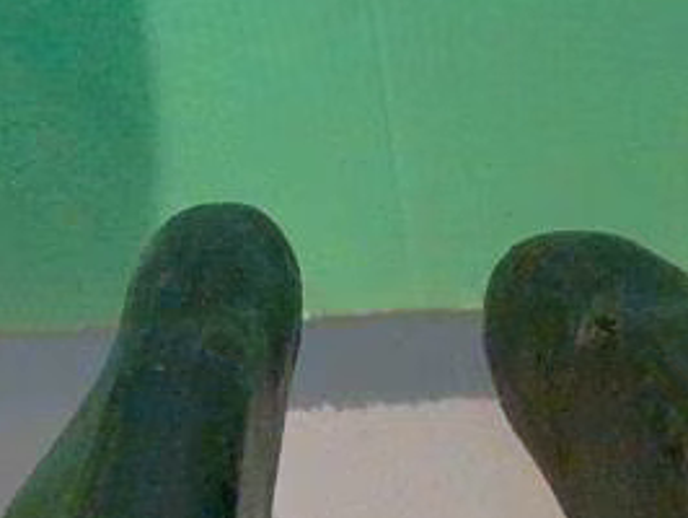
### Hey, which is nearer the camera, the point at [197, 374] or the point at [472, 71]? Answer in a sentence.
Looking at the point at [197, 374] and the point at [472, 71], the camera sits closer to the point at [197, 374].

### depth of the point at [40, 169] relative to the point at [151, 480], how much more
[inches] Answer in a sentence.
The offset in depth of the point at [40, 169] relative to the point at [151, 480] is 6.7 inches.

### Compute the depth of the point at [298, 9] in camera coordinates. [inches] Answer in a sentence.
Relative to the camera, the point at [298, 9] sits at a depth of 7.9 inches.

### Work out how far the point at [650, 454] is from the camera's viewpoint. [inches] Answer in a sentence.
From the viewpoint of this photo, the point at [650, 454] is 2.7 inches away.

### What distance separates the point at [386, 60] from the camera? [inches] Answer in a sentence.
The point at [386, 60] lies at roughly 8.2 inches from the camera.

